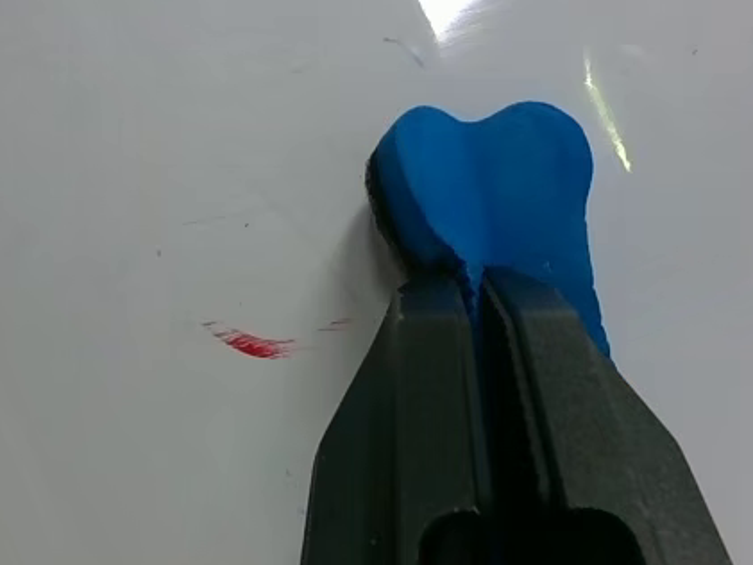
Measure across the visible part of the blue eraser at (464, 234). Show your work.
Real span ≈ 3.0 cm
Edge pixels: (390, 241), (585, 224)
Span in pixels = sqrt((585 - 390)^2 + (241 - 224)^2) = 196 px
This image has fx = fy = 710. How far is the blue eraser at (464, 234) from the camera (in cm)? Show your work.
Distance from the camera = focal length * real span / span in pixels = 710 * 3.0 / 196 = 10.9 cm
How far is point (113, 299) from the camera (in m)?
0.117
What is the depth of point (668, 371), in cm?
11.8
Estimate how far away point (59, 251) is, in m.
0.120
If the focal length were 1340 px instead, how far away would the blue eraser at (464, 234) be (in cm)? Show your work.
Distance from the camera = focal length * real span / span in pixels = 1340 * 3.0 / 196 = 20.5 cm
